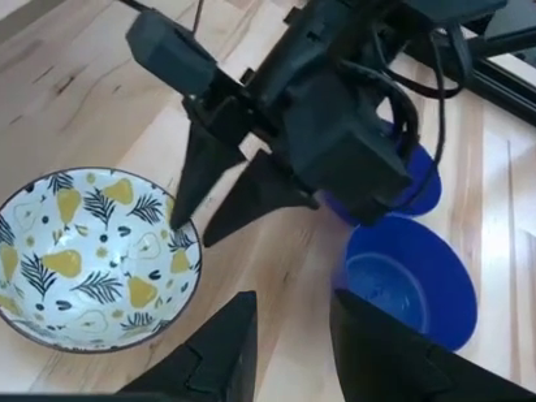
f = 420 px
Q1. How far must the arm move sideways so the gripper is aligned with the blue bowl seen at (402, 271)?
A1. Roughly 12.2 cm right.

Q2. How far am I from the patterned cream-white ceramic bowl seen at (93, 271), measured at the fingertips?
A2. Distance is 21.8 cm.

Q3. What advance is still needed to bring the fingertips level with the blue bowl seen at (402, 271)?
A3. Something like 26.0 cm.

